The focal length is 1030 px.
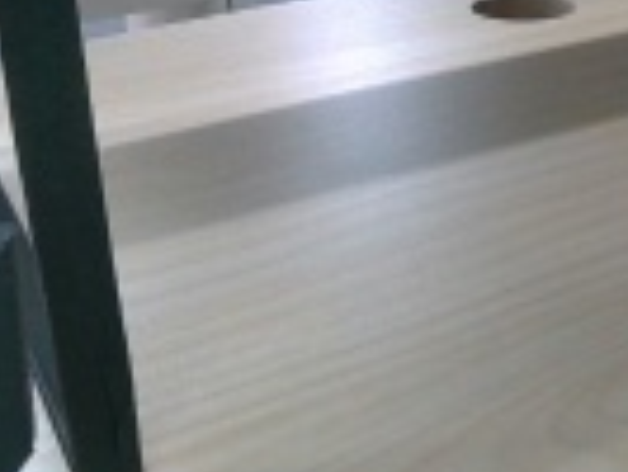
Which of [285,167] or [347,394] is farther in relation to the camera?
[285,167]

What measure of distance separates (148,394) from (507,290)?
115mm

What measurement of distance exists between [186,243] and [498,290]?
0.110 m

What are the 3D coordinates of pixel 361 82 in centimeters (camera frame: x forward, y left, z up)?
(50.4, -2.4, 7.6)

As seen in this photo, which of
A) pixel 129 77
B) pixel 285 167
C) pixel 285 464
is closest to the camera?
pixel 285 464

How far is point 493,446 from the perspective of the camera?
0.254 m

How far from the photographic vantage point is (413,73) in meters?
0.509

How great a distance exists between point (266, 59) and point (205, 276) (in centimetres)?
23.0

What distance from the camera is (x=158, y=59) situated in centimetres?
55.3

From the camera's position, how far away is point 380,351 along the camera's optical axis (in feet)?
0.963

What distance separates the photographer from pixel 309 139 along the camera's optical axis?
0.440 meters

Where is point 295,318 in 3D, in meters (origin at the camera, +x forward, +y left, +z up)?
(0.311, 0.005, -0.025)

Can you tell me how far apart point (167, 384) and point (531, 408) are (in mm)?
98

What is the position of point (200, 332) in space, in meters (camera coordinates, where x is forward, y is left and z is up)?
(0.307, 0.033, -0.029)

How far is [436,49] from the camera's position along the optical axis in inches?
21.44

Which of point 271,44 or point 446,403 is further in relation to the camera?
point 271,44

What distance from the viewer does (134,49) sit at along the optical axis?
574 mm

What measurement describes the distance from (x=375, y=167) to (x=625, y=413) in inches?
6.82

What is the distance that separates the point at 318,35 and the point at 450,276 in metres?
0.282

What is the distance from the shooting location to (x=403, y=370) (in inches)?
11.22

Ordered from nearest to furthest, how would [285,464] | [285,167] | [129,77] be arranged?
1. [285,464]
2. [285,167]
3. [129,77]

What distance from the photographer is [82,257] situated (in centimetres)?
22.5
